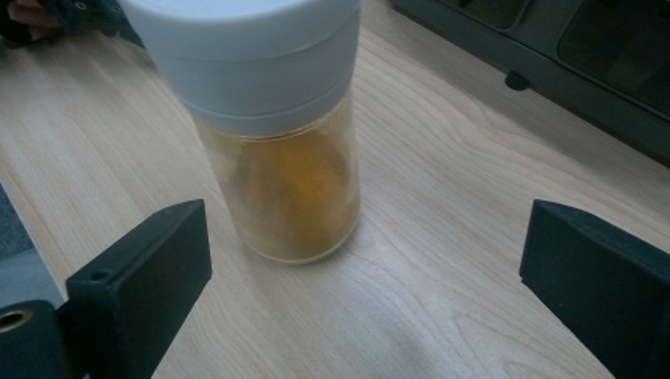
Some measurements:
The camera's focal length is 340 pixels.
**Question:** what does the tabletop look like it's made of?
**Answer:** it looks like light wood or a wood-effect laminate.

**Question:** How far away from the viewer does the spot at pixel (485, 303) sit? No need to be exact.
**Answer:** Approximately 17 cm.

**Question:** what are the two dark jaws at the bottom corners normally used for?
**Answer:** they're gripper jaws, used for grabbing and holding things.

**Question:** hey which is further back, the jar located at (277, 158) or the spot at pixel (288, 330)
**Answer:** Looks like the spot at pixel (288, 330).

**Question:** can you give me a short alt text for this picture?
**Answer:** a clear container with a pale grey lid and orangey-brown contents stands on a wood-grain table between two dark gripper jaws.

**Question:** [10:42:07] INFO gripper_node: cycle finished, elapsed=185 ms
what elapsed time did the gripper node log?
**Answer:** it logged an elapsed time of 185 ms.

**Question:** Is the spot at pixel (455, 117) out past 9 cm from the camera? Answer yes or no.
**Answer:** Yes.

